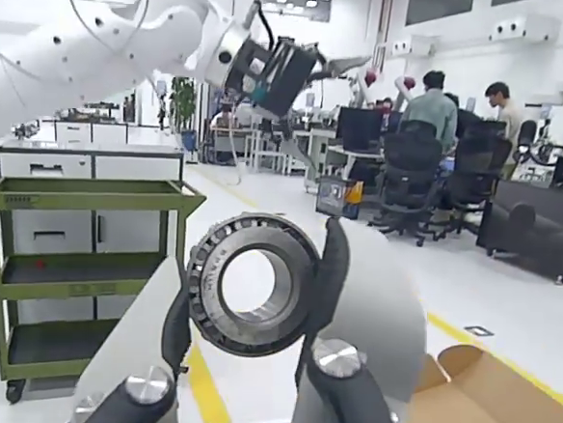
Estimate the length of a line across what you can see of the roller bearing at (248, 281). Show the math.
Physical span ~ 4.0 cm
Endpoints: (233, 353), (263, 213)
Span in pixels = sqrt((263 - 233)**2 + (353 - 213)**2) = 143 px
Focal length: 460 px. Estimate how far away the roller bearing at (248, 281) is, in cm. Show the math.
Depth = focal length * physical span / span in pixels = 460 * 4.0 / 143 = 12.9 cm
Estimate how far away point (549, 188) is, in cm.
326.7
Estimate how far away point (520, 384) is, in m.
0.538
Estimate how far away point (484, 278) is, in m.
3.227
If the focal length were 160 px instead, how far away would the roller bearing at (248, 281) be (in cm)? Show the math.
Depth = focal length * physical span / span in pixels = 160 * 4.0 / 143 = 4.5 cm
